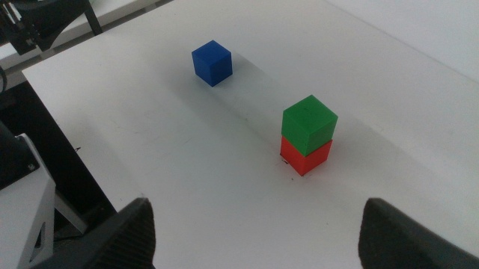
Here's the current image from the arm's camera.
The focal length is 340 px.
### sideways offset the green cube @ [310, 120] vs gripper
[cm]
right: 8.0

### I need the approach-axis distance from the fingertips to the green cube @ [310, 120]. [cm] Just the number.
30.4

